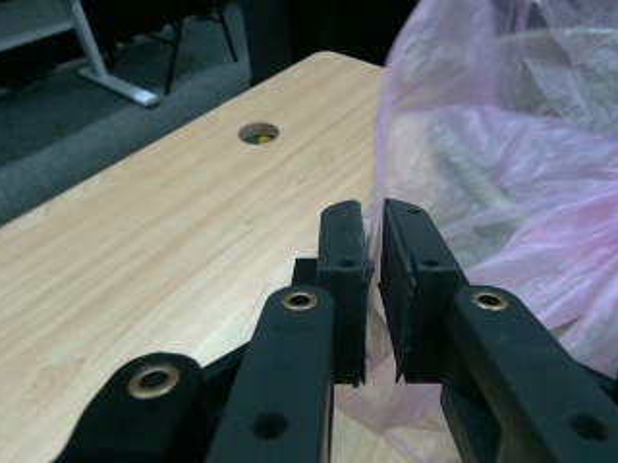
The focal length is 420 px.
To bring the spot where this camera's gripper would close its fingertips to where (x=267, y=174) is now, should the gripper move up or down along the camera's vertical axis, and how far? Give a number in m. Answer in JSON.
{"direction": "up", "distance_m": 0.070}

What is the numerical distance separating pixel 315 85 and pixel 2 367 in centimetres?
47.7

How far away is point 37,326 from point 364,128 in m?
0.390

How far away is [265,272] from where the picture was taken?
0.365 metres

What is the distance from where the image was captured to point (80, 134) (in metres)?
1.717

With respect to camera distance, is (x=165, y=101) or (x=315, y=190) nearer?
(x=315, y=190)

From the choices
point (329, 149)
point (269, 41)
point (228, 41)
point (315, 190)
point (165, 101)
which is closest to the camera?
point (315, 190)

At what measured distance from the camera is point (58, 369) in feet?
1.013

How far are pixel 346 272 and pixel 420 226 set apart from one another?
0.081 feet

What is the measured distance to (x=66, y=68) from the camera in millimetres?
2116

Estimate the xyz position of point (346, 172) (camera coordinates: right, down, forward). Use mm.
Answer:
(42, -65, 459)

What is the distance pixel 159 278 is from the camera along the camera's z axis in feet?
1.196

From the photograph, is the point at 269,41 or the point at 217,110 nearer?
the point at 217,110

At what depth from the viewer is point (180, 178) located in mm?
459

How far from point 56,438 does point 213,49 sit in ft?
7.488

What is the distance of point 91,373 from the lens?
0.305 m

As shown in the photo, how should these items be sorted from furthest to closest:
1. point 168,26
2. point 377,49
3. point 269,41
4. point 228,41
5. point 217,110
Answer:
point 168,26
point 228,41
point 269,41
point 377,49
point 217,110

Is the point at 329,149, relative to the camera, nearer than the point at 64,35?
Yes

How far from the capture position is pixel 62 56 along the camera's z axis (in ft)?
6.796

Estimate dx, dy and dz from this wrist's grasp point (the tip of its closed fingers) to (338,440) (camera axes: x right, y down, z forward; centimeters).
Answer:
(0.2, 12.7, 15.4)

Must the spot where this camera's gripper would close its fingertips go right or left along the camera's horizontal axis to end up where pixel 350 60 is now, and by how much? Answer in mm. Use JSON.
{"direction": "right", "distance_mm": 48}

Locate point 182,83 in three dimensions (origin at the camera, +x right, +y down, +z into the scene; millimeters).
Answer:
(-583, -686, 1984)

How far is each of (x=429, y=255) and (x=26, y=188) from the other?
5.664 ft

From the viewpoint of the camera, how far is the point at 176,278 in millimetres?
364

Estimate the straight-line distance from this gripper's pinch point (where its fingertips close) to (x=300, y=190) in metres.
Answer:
0.333

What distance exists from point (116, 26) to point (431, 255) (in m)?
2.496

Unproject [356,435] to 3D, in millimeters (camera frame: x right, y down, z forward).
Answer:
(31, 132, 269)
